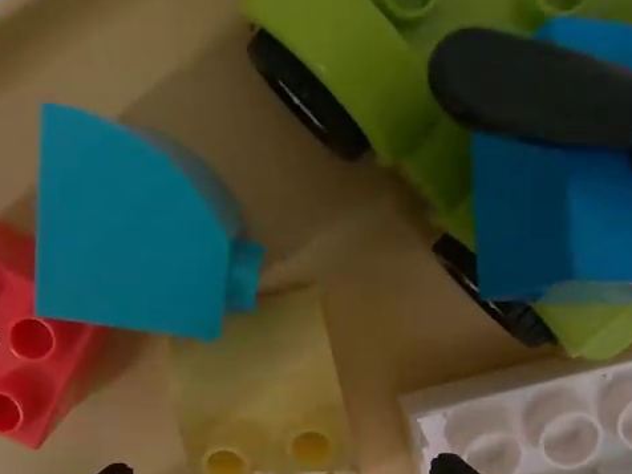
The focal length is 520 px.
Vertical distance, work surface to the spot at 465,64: 2.1 inches
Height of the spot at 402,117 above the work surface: 1.0 inches
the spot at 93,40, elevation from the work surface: 0.0 inches
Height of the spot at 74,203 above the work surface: 1.3 inches
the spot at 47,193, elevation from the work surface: 1.3 inches
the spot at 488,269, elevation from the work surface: 1.4 inches
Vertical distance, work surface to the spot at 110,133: 1.2 inches
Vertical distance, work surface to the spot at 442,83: 2.1 inches
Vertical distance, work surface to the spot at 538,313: 1.0 inches
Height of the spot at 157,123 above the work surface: 0.0 inches
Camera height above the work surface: 4.4 inches
